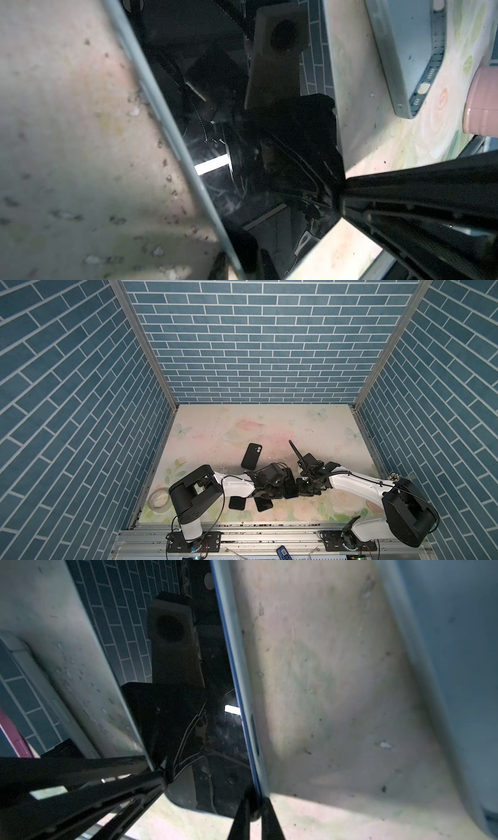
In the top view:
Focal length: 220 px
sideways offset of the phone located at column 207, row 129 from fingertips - Left: 11 millimeters
